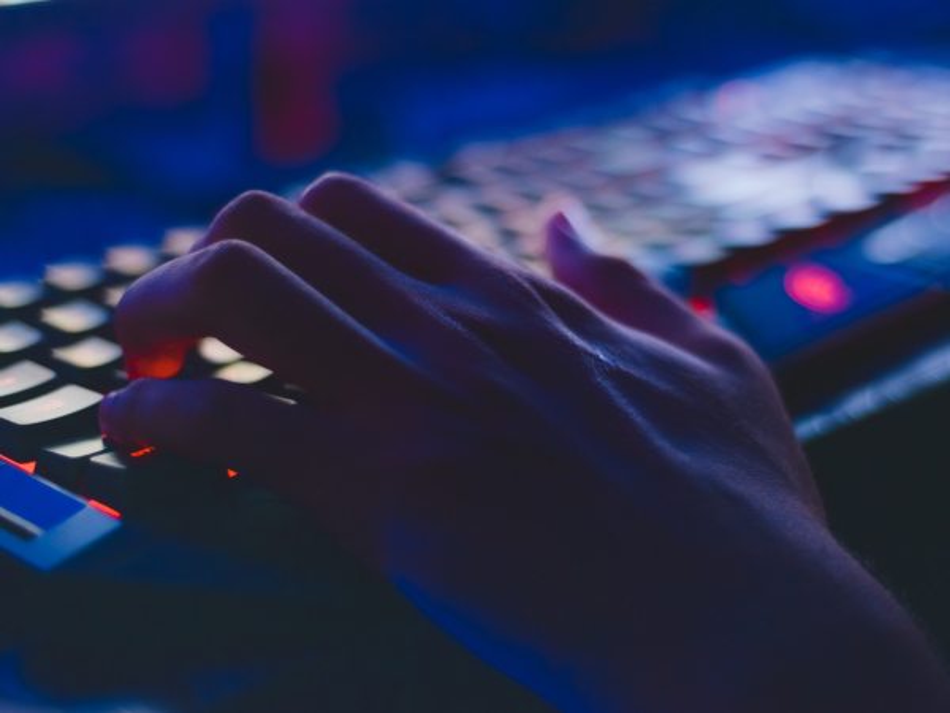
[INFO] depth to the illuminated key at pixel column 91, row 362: 13.6in.
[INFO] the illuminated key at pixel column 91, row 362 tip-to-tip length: 0.6in.
